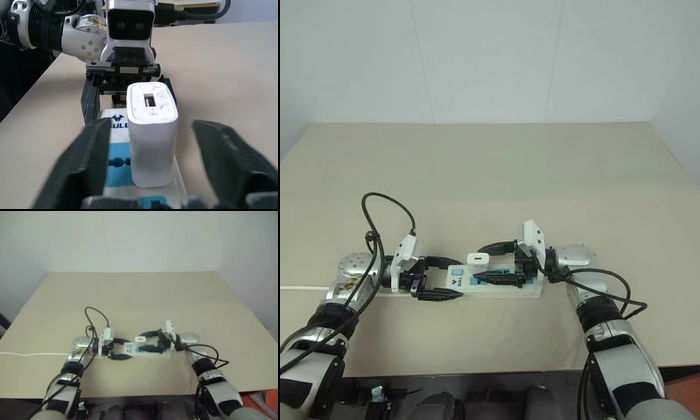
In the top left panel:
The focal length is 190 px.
measured depth of point (188, 152):
17 cm
farthest of point (36, 5) and the charger at (151, 135):
point (36, 5)
farther from viewpoint point (182, 75) vs point (208, 130):
point (182, 75)
distance from camera to point (153, 93):
11 cm
point (8, 138) or point (130, 181) farther away:
point (8, 138)
